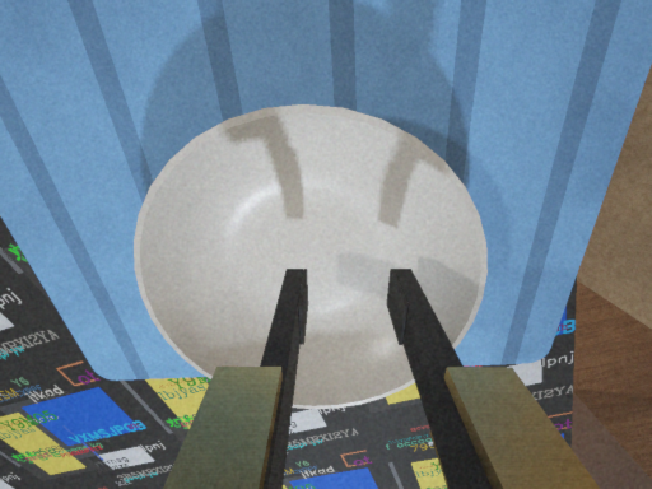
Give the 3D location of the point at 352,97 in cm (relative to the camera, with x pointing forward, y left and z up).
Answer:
(13.6, -1.3, 7.4)

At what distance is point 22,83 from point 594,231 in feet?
2.867

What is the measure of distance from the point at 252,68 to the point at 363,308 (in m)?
0.153

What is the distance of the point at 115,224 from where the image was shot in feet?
0.549

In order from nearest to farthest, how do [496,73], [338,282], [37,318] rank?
1. [496,73]
2. [338,282]
3. [37,318]

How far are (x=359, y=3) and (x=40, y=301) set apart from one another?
27.3cm

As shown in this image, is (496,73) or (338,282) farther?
(338,282)

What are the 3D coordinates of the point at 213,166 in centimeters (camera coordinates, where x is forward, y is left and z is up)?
(12.7, 5.3, 3.7)

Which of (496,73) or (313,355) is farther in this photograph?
(313,355)

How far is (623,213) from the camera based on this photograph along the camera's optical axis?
0.518 m

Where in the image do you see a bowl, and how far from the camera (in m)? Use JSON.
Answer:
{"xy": [320, 220], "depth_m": 0.160}

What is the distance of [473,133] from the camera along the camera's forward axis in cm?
14.2

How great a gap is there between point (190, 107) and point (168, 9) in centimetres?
4.0

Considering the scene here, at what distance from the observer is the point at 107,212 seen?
0.164 metres

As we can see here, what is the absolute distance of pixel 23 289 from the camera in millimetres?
190

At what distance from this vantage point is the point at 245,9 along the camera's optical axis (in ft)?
0.402

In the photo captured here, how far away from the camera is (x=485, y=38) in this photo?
125 millimetres

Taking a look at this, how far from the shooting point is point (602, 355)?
1.241 metres
